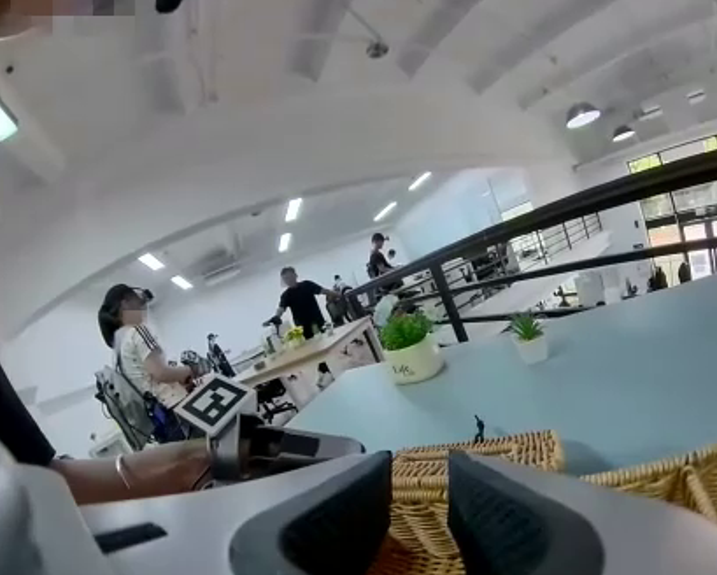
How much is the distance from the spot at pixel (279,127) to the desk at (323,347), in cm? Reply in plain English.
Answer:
My estimate is 240 cm.
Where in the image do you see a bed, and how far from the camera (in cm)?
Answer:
The camera can't see the bed from here.
